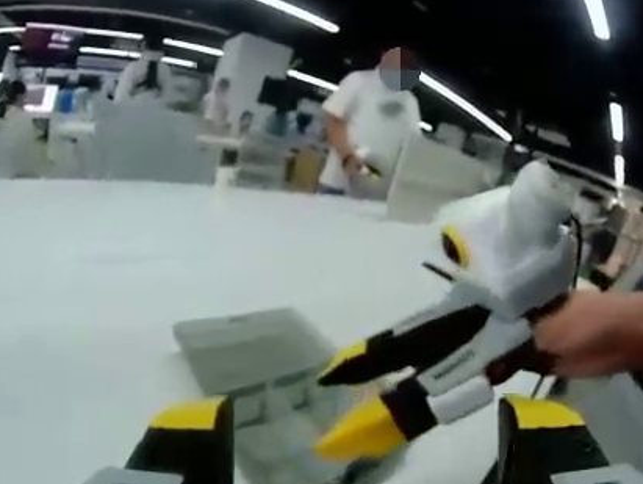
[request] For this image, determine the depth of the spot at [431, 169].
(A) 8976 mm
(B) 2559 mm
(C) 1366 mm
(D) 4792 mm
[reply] C
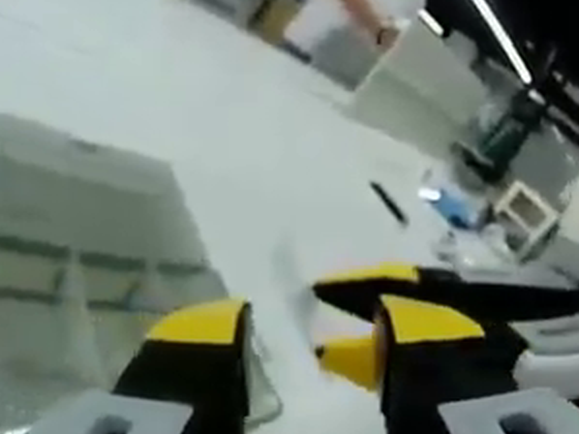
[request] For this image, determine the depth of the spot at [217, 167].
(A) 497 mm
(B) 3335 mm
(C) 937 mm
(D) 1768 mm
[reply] A
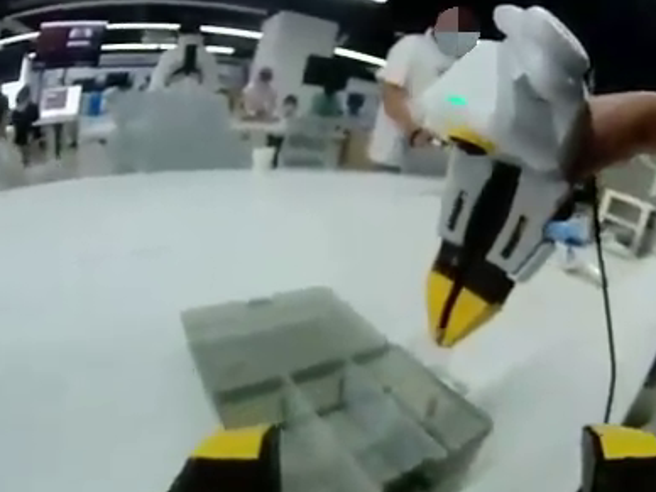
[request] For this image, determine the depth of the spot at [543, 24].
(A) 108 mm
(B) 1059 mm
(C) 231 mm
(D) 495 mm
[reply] A
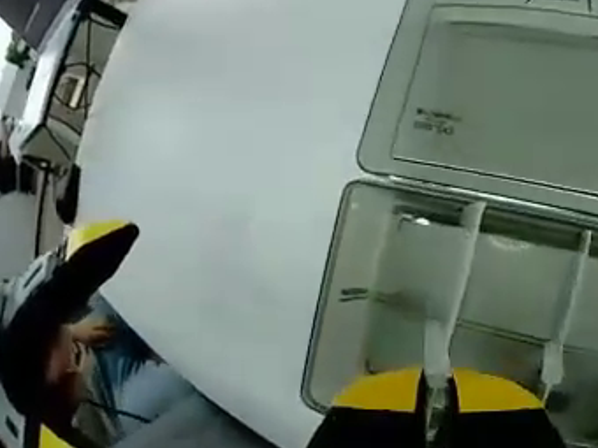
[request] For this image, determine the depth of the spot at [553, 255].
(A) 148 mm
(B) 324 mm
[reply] A
